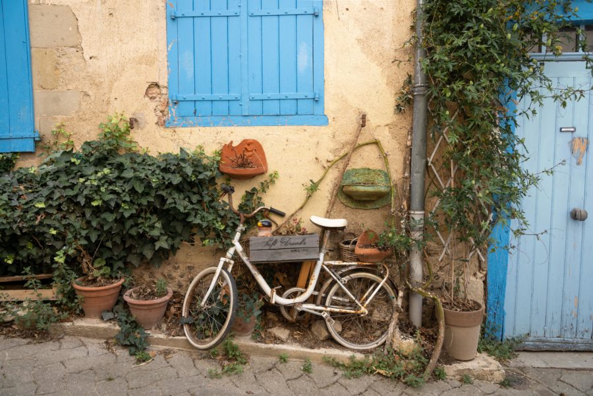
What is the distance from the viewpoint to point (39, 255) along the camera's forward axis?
3.85m

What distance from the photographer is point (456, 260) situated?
12.2 feet

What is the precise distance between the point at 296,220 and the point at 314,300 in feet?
2.49

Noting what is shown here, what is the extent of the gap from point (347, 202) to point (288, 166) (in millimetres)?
652

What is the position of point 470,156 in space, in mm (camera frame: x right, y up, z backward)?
(1430, 338, -3504)

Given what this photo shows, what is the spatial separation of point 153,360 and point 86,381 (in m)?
0.51

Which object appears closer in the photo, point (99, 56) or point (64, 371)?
point (64, 371)

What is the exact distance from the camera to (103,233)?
384cm

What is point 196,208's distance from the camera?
3844mm

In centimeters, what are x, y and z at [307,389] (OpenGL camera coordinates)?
(8, -145, -324)

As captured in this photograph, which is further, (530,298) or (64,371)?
(530,298)

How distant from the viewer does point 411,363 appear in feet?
11.5

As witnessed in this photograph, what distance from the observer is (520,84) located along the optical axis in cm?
350

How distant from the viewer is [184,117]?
404 centimetres

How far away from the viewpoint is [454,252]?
3.86 m

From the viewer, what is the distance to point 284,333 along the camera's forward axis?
3.80 metres

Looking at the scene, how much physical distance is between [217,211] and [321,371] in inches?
64.6

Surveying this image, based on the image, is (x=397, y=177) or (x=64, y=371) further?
(x=397, y=177)

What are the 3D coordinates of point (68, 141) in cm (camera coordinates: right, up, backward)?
(-218, 54, -409)

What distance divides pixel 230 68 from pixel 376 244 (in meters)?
2.09

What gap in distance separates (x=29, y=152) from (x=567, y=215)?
16.7ft
